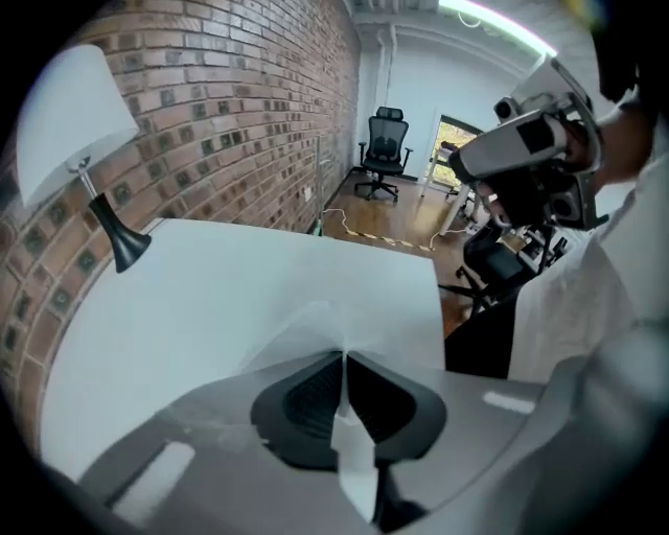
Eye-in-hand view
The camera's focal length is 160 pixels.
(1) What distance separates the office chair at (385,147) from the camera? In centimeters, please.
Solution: 177.7 centimeters
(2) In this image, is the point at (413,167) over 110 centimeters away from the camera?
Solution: yep
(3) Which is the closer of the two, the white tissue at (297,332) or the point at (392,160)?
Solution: the white tissue at (297,332)
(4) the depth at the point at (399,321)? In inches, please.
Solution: 5.1 inches
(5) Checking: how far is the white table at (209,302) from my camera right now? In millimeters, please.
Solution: 131 millimeters
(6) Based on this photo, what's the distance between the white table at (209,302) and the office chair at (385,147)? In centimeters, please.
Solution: 250.4 centimeters
